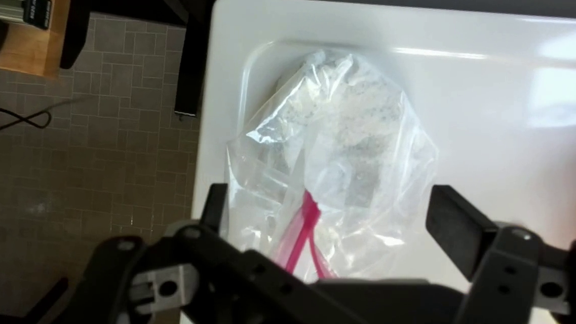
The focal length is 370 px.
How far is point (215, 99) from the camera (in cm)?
33.9
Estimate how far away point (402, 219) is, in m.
0.327
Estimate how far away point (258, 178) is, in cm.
34.0
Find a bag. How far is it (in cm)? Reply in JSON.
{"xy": [361, 110], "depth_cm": 32.5}
